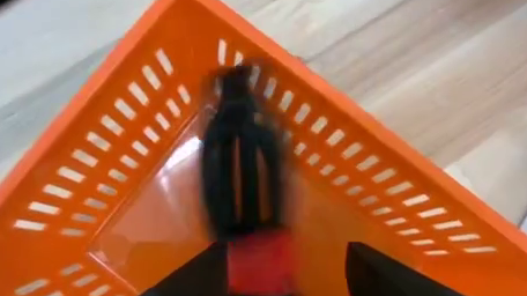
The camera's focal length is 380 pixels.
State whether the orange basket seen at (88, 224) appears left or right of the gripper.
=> left
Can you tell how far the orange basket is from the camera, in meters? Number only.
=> 0.154
